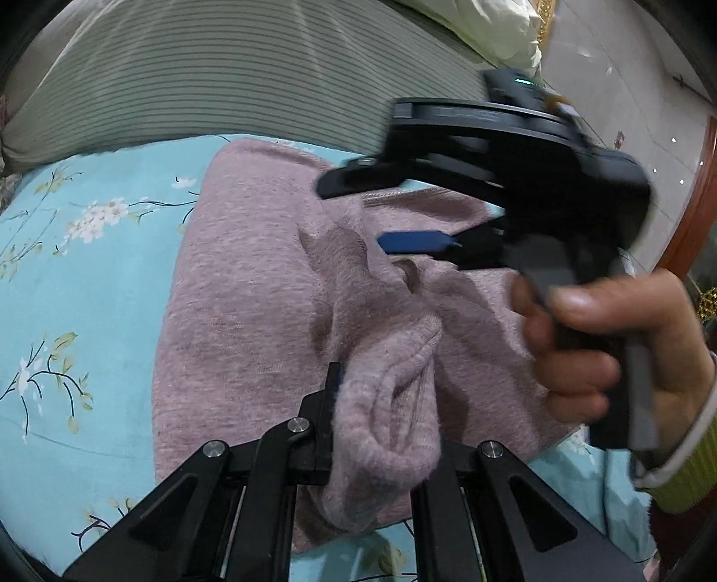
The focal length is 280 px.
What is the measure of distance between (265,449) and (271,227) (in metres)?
0.133

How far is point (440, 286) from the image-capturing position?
7.41 inches

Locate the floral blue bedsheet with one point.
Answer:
(81,278)

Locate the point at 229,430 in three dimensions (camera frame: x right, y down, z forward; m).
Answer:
(-0.049, 0.051, 0.092)

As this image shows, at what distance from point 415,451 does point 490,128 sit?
0.093m

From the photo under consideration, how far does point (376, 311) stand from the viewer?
0.115 meters

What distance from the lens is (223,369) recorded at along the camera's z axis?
0.349ft

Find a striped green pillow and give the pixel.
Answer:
(215, 81)

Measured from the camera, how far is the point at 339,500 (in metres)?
0.067

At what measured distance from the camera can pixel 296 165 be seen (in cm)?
23.3

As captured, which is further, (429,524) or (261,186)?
(261,186)

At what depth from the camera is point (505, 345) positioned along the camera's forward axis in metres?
0.164

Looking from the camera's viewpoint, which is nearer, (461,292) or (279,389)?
(279,389)

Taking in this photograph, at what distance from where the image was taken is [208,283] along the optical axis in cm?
12.4

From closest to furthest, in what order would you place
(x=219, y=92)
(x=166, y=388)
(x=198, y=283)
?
(x=166, y=388) < (x=198, y=283) < (x=219, y=92)

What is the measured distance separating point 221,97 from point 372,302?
0.455 meters

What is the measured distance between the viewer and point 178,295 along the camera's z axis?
11.6 cm

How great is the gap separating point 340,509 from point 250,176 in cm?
22.5

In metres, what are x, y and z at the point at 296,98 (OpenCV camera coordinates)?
(-0.099, -0.354, 0.380)
